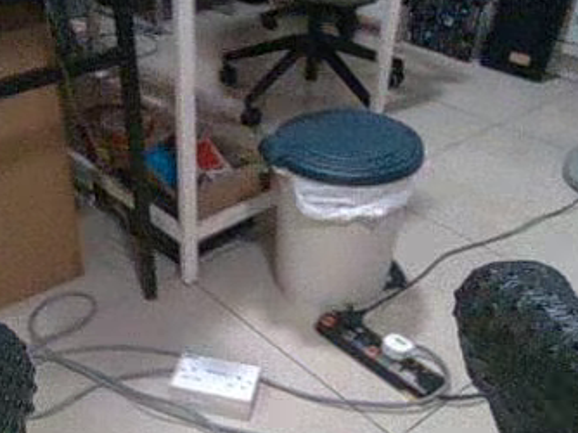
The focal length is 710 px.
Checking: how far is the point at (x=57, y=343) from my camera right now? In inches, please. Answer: Approximately 46.0 in.
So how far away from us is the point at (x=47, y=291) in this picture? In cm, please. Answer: Approximately 128.0 cm.
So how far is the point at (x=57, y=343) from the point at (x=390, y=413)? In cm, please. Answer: Approximately 57.0 cm.
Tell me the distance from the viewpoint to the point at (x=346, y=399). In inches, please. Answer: Approximately 44.2 in.
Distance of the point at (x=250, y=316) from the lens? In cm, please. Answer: Approximately 127.4 cm.
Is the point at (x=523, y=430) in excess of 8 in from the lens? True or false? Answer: False.
